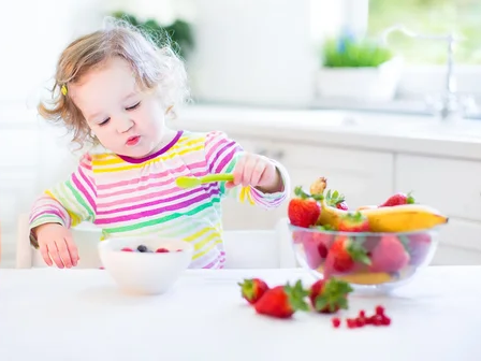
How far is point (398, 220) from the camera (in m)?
0.950
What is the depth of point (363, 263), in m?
0.932
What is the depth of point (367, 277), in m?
0.954
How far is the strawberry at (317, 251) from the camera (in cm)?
93.7
